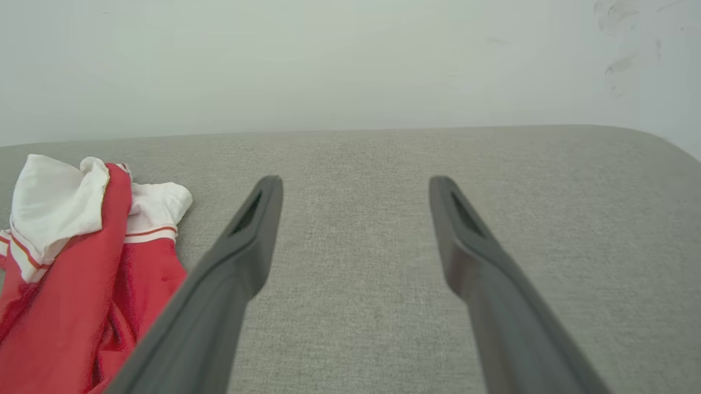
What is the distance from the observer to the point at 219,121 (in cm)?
70.0

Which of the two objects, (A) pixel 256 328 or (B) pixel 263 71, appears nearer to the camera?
(A) pixel 256 328

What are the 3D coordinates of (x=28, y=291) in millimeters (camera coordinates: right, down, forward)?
(-240, 71, 271)

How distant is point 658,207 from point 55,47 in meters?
0.935

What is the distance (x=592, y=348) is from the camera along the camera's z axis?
22.6 cm

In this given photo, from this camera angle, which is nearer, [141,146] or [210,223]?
[210,223]

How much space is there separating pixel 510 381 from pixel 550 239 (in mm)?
270

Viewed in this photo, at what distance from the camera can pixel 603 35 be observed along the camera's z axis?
21.25 inches

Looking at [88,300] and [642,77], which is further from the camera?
[642,77]

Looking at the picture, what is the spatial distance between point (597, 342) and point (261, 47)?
59.6 cm

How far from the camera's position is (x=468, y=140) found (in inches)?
17.28

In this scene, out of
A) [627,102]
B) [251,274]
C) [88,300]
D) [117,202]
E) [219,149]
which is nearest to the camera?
[251,274]

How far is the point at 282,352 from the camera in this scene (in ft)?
0.780

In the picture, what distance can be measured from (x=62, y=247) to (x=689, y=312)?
0.462m

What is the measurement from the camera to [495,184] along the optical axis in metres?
0.356

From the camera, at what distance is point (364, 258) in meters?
0.291

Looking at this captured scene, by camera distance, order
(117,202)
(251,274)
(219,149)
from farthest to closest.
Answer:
(219,149)
(117,202)
(251,274)

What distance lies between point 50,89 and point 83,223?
0.605 meters

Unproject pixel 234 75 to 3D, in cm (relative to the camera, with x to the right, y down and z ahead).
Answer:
(-20.9, -21.9, 64.2)

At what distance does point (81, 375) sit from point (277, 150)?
0.295m

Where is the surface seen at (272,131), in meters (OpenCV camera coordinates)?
(-0.150, -0.129, 0.700)

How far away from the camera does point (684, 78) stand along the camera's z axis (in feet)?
1.854

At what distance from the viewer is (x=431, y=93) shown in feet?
2.049
